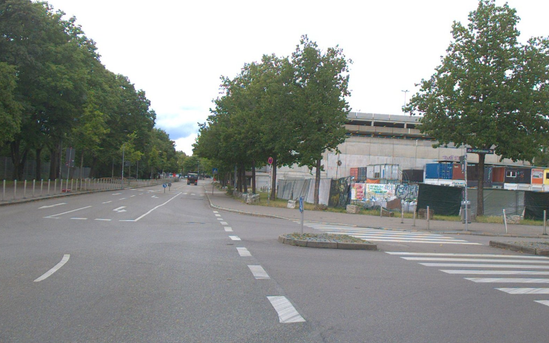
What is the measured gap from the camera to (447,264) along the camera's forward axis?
11.5 meters

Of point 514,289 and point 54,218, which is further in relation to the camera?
point 54,218

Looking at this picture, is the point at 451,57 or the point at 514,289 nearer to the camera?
the point at 514,289

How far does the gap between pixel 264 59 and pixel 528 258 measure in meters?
33.7

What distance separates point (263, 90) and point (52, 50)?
1670 centimetres

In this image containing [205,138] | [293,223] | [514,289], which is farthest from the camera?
[205,138]

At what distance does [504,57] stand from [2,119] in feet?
94.0

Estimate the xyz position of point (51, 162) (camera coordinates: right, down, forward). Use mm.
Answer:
(-29566, -1171, 75329)

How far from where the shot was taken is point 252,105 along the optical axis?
162 ft

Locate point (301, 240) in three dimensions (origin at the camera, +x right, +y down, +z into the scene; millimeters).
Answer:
(685, 1684, 14356)

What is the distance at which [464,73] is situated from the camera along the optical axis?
2951 cm

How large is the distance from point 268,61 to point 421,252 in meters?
33.0

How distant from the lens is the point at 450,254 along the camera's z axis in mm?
13542

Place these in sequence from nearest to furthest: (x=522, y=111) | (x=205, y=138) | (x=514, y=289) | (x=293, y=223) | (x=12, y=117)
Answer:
(x=514, y=289) < (x=293, y=223) < (x=522, y=111) < (x=12, y=117) < (x=205, y=138)

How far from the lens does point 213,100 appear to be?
2047 inches

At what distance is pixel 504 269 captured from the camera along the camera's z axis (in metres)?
11.1

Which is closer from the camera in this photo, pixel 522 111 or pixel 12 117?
pixel 522 111

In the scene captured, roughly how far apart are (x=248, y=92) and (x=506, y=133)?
67.9 ft

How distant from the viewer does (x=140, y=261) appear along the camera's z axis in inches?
418

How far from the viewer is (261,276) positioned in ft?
30.3

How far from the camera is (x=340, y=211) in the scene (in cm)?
3121

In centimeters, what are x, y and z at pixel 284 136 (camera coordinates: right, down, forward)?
(64, -214, 3656)

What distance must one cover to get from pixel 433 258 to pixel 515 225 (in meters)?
15.3
